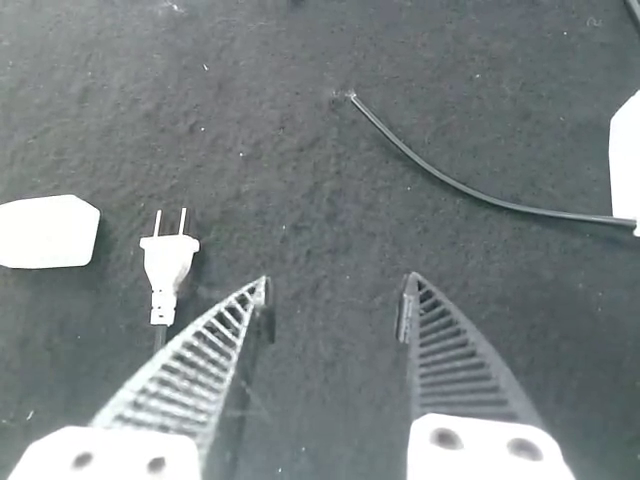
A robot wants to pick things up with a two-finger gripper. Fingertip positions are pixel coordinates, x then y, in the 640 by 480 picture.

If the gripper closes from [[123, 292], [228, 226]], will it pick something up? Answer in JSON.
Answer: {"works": true}

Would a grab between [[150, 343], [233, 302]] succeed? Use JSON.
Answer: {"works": false, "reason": "slips"}

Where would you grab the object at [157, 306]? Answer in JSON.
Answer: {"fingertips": [[124, 294], [233, 252]]}

